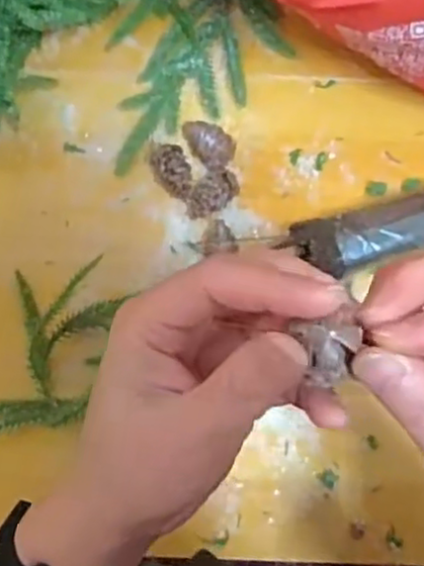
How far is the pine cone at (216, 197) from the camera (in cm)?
42.1
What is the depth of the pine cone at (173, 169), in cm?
42.6
